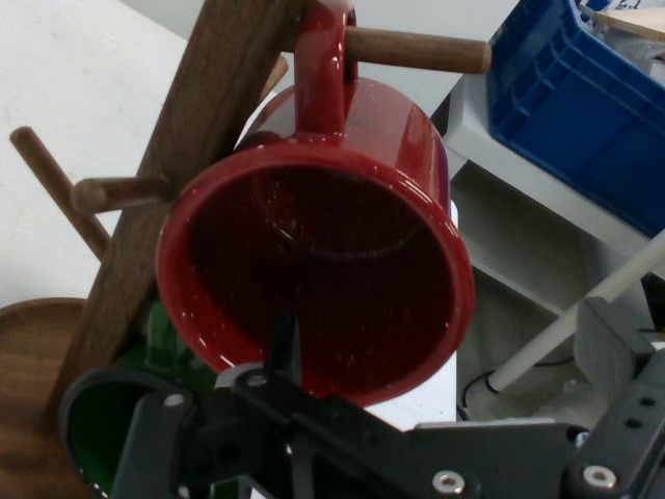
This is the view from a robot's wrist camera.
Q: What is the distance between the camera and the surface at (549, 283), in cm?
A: About 138.5 centimetres.
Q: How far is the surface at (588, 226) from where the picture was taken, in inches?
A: About 46.3 inches.
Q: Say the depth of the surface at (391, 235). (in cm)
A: About 24.6 centimetres.
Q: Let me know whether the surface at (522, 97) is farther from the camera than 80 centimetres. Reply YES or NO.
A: YES.
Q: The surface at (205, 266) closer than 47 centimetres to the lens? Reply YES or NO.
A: YES.
